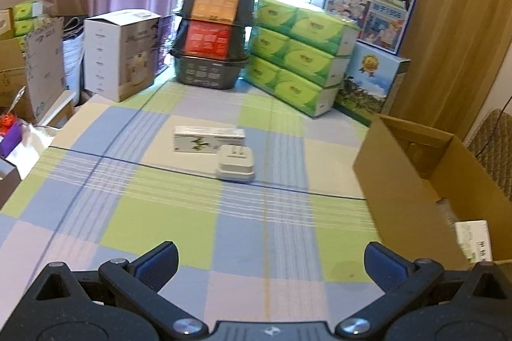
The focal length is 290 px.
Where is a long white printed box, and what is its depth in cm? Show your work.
Location: (189, 139)
Endpoints: (174, 138), (244, 141)
Span in pixels = √((244 - 174)² + (141 - 138)²) = 70 px
Actual span ≈ 12.3 cm
Depth = focal length × actual span / span in pixels = 290 × 12.3 / 70 = 51.0 cm
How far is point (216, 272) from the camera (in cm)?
33.0
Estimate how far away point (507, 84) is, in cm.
75.6
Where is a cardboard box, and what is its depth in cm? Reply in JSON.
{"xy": [120, 44], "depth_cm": 48.1}
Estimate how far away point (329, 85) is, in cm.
65.6
